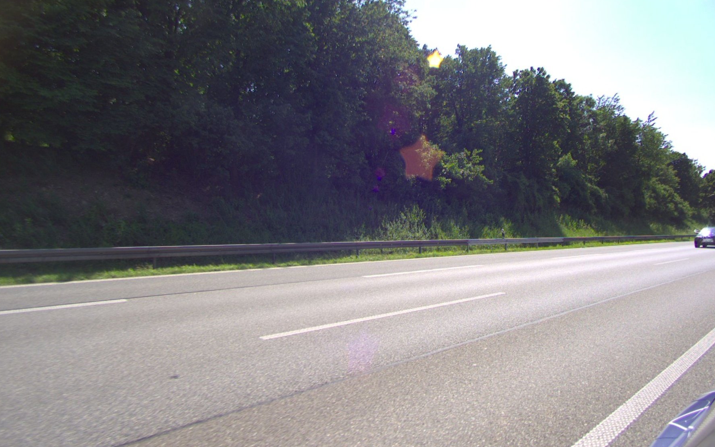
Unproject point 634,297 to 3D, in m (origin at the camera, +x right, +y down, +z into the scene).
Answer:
(5.80, 1.48, 8.26)

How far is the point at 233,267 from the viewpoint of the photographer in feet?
42.6

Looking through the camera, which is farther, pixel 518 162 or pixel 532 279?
pixel 518 162

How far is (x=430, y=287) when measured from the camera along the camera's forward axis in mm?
9313

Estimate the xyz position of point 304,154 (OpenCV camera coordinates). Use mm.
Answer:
(-3051, -3856, 23188)

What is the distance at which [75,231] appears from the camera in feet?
45.3

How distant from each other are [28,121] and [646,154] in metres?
71.5

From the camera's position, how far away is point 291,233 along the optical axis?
1971 cm

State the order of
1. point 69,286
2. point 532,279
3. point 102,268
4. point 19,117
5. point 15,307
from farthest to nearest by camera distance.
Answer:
point 19,117 → point 102,268 → point 532,279 → point 69,286 → point 15,307

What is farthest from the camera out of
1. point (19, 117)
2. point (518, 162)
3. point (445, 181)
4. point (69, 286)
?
point (518, 162)

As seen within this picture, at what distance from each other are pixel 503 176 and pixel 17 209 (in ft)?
110

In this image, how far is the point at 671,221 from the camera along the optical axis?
2646 inches

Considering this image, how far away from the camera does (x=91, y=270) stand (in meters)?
12.8

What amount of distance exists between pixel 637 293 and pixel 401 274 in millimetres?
5762

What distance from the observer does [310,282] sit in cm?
1005

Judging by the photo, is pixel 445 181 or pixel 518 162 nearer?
pixel 445 181

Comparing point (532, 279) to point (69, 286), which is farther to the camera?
point (532, 279)

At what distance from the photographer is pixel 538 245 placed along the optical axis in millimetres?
27307

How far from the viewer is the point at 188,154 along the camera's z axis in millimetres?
20282

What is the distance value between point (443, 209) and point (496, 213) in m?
5.45

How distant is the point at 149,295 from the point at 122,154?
1166cm

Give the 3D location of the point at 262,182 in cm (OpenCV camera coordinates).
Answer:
(-551, -227, 2319)

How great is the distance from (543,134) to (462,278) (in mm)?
38793
